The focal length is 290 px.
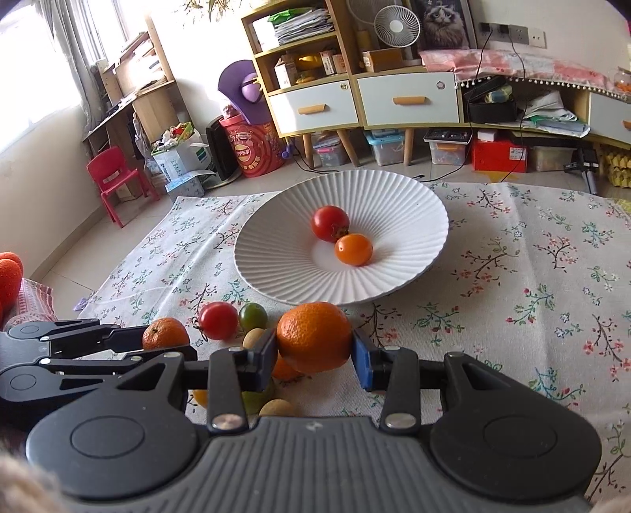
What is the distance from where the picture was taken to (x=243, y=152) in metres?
1.362

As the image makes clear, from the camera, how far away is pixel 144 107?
4.533 ft

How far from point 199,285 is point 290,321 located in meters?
0.238

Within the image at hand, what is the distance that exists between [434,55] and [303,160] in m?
0.757

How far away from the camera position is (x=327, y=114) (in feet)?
3.480

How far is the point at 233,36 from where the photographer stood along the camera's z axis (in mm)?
1133

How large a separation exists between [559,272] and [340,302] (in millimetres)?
206

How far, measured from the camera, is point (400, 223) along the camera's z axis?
0.940 ft

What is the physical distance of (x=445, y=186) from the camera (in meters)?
0.338

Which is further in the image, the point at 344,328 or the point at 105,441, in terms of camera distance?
the point at 344,328

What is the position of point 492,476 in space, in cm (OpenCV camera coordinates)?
(3.3, 3.8, 3.6)

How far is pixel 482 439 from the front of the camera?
0.045m

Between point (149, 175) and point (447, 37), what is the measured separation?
1.931 metres

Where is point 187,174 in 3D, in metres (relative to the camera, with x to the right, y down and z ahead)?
(-0.702, -0.522, 1.481)

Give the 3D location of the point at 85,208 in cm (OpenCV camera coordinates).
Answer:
(-190.6, -50.1, 187.9)

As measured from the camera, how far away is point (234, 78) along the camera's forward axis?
1.103 meters

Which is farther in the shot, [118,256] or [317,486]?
[118,256]

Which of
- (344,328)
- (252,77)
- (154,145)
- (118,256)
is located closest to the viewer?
(344,328)

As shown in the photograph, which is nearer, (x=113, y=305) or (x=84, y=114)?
(x=113, y=305)

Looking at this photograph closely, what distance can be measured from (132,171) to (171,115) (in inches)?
18.23

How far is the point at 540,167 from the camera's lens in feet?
2.772

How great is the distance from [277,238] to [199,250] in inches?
5.66

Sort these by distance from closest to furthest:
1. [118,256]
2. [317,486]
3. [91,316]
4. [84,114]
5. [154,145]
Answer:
[317,486] → [91,316] → [118,256] → [154,145] → [84,114]
